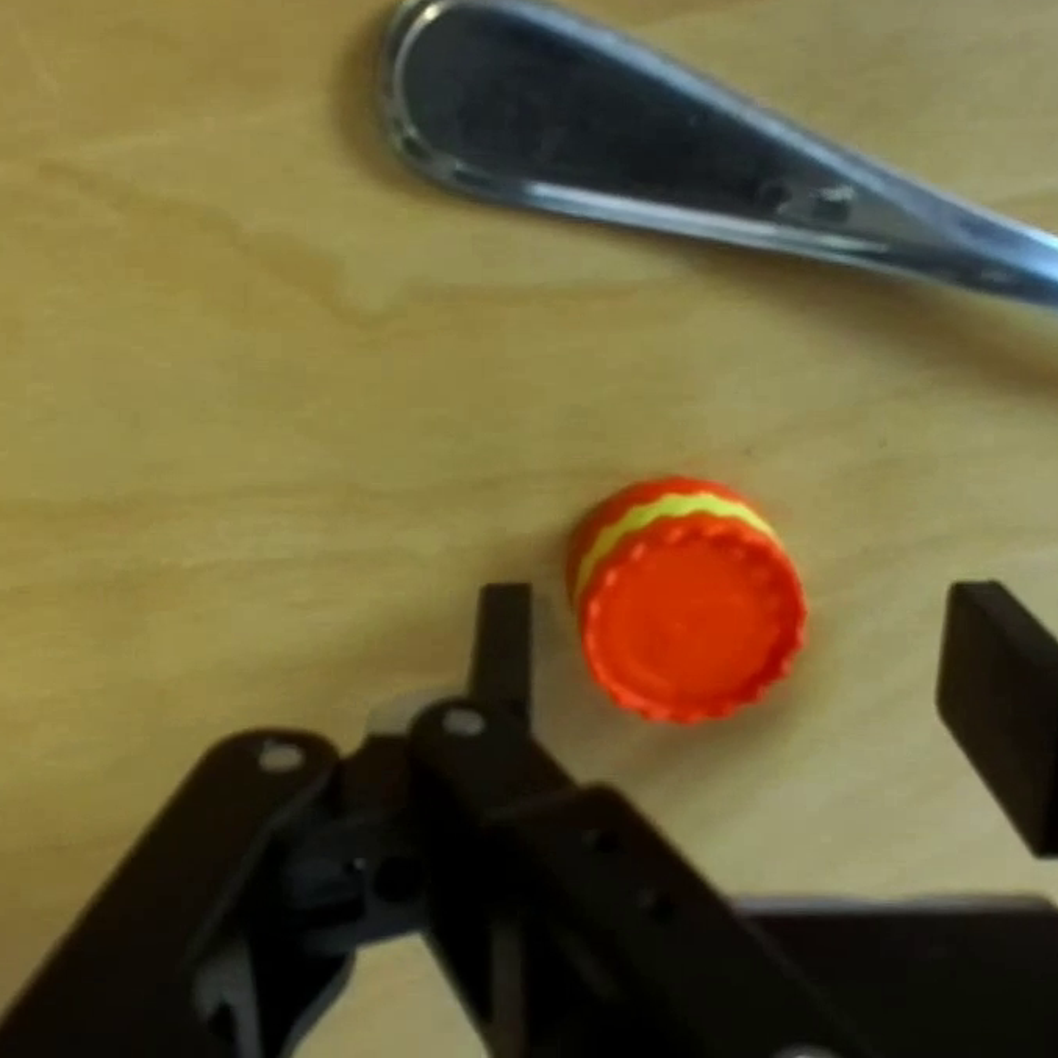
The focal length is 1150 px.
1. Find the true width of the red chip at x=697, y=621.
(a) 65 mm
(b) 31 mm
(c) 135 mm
(b) 31 mm
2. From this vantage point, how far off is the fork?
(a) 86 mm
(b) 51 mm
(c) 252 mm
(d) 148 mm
(d) 148 mm
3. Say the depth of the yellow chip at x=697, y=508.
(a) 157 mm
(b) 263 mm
(a) 157 mm
